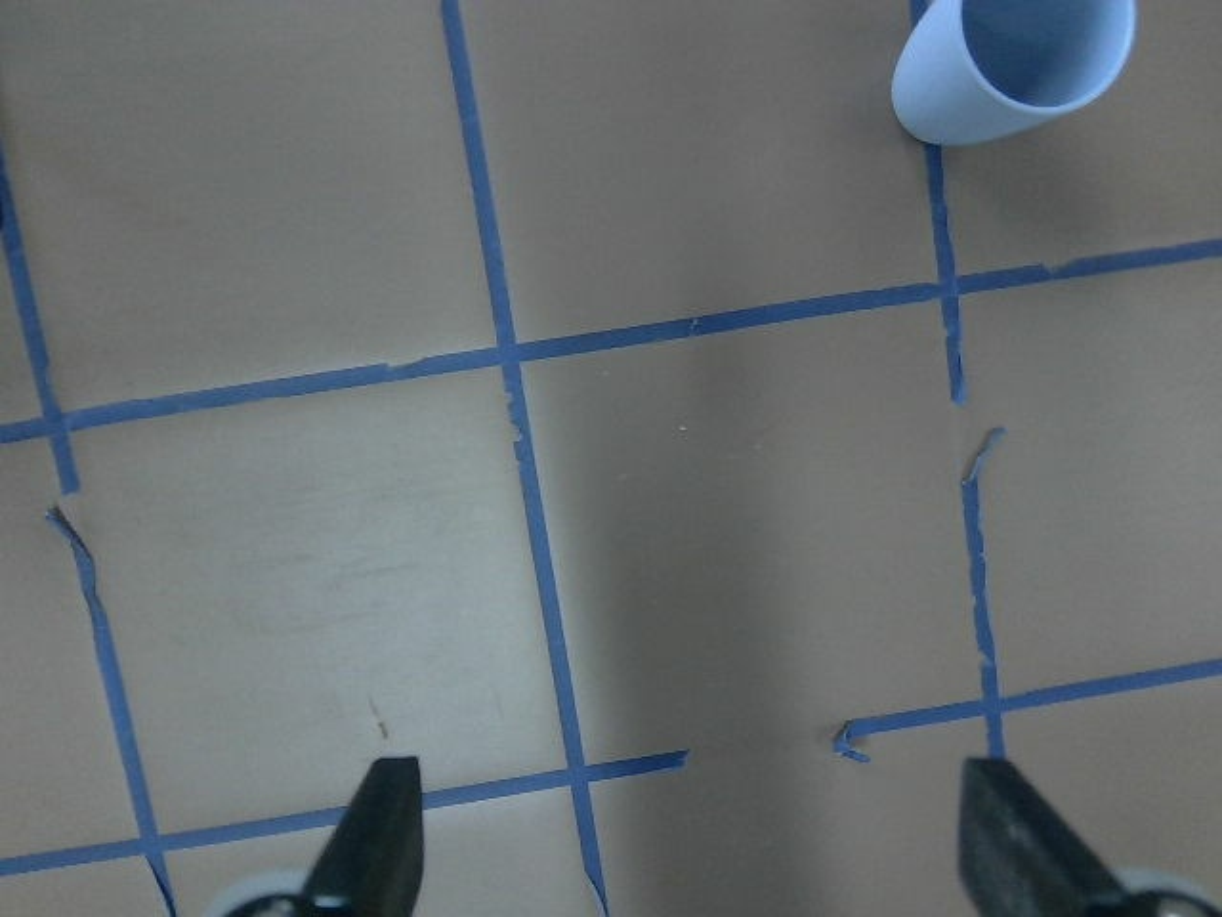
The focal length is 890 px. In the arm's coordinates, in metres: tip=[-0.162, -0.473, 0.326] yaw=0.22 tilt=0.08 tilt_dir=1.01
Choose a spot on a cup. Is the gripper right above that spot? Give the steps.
Cup: pixel (1012, 77)
Where the gripper would land: (610, 532)
Error right in the picture ≈ 0.211 m
Error up in the picture ≈ 0.236 m
Picture right, in the arm's axes = (cos(yaw), sin(yaw)) = (cos(0.22), sin(0.22)) = (0.976, 0.218)
Picture up, in the arm's axes = (-sin(yaw), cos(yaw)) = (-0.218, 0.976)
Move = error right * picture right + error up * picture up = 0.211 * (0.976, 0.218) + 0.236 * (-0.218, 0.976) = (0.154, 0.276) m
Goal = tip + move = (-0.162, -0.473) + (0.154, 0.276) = (-0.008, -0.197) m
Length of the move = sqrt(0.154^2 + 0.276^2) = 0.316 m
Lined up (within 0.02 m)? 0.316 >= 0.02, so no
